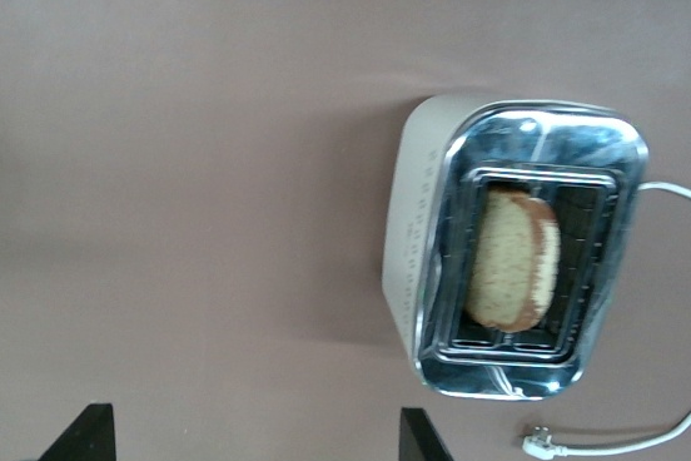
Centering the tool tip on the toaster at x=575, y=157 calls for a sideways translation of 21.5 cm to the right.
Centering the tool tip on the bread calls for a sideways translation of 17.1 cm to the right.
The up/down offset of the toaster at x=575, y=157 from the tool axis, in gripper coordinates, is 9.8 cm up.
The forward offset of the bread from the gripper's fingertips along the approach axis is 18.7 cm.
